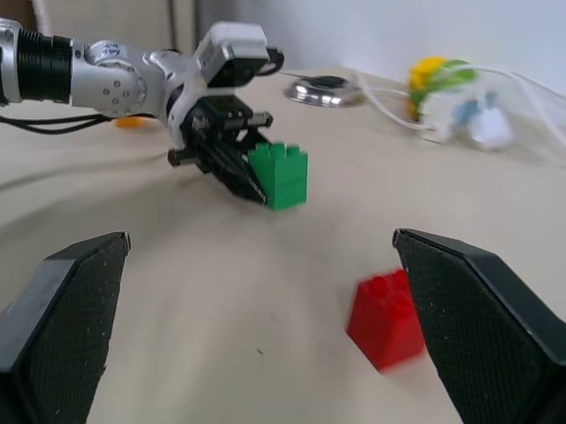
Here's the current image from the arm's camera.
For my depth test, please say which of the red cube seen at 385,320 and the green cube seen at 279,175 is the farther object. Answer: The green cube is the more distant one.
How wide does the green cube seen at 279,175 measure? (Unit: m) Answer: I'd estimate 0.044m.
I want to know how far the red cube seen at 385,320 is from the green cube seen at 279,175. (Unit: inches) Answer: Straight line: 5.9in.
